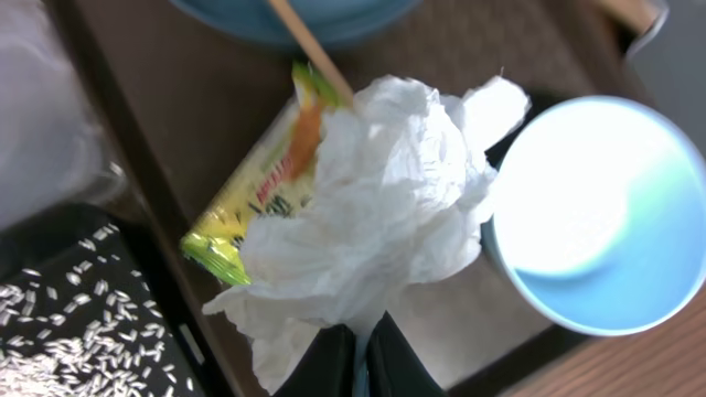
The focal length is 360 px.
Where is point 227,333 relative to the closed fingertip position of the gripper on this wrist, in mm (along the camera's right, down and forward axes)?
(-74, 45, 113)

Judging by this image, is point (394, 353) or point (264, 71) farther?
point (264, 71)

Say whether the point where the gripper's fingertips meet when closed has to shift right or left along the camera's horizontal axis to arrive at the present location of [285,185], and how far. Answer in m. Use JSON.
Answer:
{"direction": "left", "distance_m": 0.043}

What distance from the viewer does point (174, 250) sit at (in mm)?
205

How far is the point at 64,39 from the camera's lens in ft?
0.708

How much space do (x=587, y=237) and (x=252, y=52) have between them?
247mm

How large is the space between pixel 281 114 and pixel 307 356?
0.607 ft

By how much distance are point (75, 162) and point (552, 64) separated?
0.310 meters

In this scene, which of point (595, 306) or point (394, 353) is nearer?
point (394, 353)

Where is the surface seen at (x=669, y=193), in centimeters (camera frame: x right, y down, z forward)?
(17.8, -0.3, 20.1)

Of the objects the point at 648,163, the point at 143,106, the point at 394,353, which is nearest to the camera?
the point at 394,353

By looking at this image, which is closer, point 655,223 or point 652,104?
point 655,223

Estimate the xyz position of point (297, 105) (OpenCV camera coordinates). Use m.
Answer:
(-0.036, -0.058, 0.222)

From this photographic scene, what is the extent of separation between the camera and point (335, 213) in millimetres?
94

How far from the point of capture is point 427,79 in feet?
0.772

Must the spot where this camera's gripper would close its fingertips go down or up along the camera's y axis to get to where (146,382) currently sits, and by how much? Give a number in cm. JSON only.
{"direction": "down", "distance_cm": 7.2}

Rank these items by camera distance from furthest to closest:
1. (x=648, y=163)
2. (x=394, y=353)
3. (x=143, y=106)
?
(x=143, y=106), (x=648, y=163), (x=394, y=353)

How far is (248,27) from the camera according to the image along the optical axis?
19.4 cm

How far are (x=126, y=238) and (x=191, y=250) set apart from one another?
45 millimetres

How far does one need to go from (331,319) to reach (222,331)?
14.8 cm

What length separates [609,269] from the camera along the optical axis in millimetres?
219

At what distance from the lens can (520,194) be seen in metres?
0.228

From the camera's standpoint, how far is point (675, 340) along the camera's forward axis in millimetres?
228

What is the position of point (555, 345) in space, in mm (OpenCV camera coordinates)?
(123, 90, 219)

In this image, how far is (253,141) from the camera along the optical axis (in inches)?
8.84

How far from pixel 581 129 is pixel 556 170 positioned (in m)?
0.038

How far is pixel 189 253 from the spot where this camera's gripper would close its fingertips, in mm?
144
